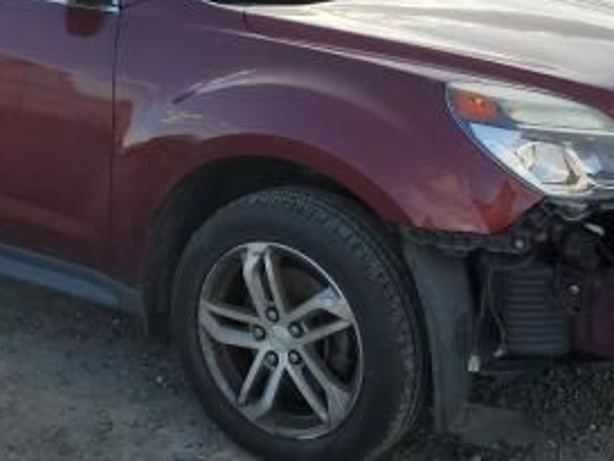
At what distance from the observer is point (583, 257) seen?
3042 mm

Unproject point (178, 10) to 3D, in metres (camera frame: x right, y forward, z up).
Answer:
(-0.37, 3.38, 0.64)

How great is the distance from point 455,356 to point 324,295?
1.26 ft

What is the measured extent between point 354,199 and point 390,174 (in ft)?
0.71

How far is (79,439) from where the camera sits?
3.59 m

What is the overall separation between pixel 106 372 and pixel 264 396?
823 mm

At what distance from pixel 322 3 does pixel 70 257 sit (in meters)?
1.13

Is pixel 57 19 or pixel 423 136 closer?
pixel 423 136

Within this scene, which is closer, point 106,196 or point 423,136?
point 423,136

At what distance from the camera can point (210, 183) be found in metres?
3.43

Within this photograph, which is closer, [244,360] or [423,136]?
[423,136]

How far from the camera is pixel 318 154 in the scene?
308 centimetres

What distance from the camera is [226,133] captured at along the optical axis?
3220 millimetres

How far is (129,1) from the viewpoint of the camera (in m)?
3.44

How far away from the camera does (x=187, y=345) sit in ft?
11.5

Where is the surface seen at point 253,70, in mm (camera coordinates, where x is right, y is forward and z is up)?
(-150, 3225, 442)

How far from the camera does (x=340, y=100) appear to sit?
10.1ft

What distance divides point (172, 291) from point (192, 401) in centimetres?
47

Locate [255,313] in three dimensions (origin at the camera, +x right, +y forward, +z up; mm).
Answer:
(-149, 3362, -236)

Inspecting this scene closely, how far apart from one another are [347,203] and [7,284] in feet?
6.84

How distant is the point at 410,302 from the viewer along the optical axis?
10.1 feet
